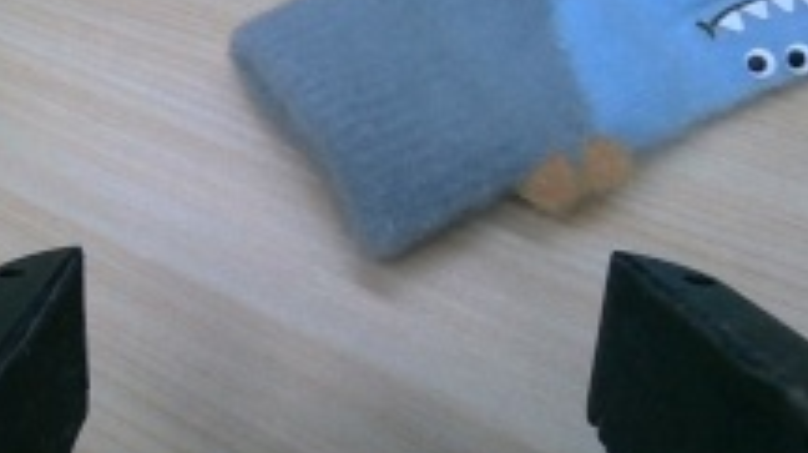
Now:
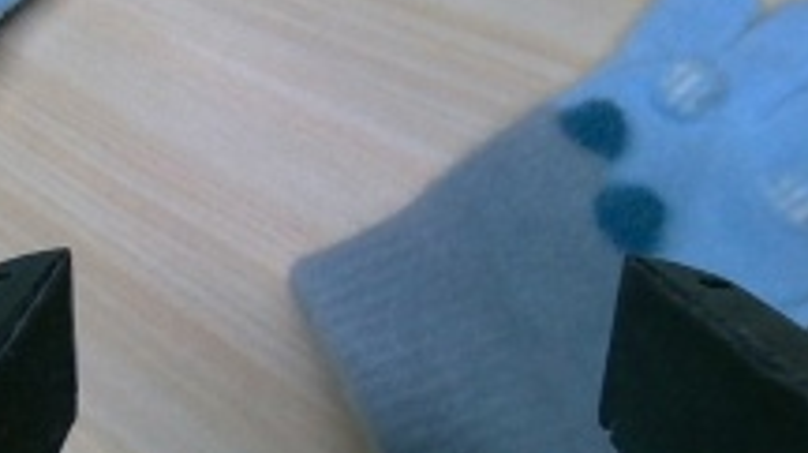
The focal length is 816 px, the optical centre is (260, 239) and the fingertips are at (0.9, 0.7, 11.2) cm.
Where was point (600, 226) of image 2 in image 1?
out of view
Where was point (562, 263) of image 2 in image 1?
out of view
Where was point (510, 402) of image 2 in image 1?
[449, 103]
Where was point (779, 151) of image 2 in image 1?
out of view
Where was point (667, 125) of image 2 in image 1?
out of view
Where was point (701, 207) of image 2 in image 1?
out of view
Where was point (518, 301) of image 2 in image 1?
[446, 36]
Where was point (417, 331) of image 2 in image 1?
[355, 57]
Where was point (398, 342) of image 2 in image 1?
[338, 67]
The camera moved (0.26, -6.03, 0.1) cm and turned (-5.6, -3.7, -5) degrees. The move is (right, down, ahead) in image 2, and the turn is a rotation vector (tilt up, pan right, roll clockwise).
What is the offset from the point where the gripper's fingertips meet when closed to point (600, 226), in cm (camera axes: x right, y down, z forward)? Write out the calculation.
Same point in image 1: out of view, so can't triangulate
Estimated depth: about 14.2 cm
Right of the camera = (x - centre x) * depth / focal length = (600 - 260) * 14.2 / 816 = 5.9 cm
Down from the camera = (y - centre y) * depth / focal length = (226 - 239) * 14.2 / 816 = -0.2 cm
From the fingertips = (right, down, depth) - fingertips = (5.9, -0.2, 14.2) - (0.9, 0.7, 11.2) = (5.0, -0.9, 3.0) cm
If I closed now, would that point be between the fingertips? no
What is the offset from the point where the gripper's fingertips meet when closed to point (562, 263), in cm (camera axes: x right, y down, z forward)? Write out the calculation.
Same point in image 1: out of view, so can't triangulate
Estimated depth: about 14.0 cm
Right of the camera = (x - centre x) * depth / focal length = (562 - 260) * 14.0 / 816 = 5.2 cm
Down from the camera = (y - centre y) * depth / focal length = (263 - 239) * 14.0 / 816 = 0.4 cm
From the fingertips = (right, down, depth) - fingertips = (5.2, 0.4, 14.0) - (0.9, 0.7, 11.2) = (4.3, -0.3, 2.8) cm
If I closed now, would that point be between the fingertips? no
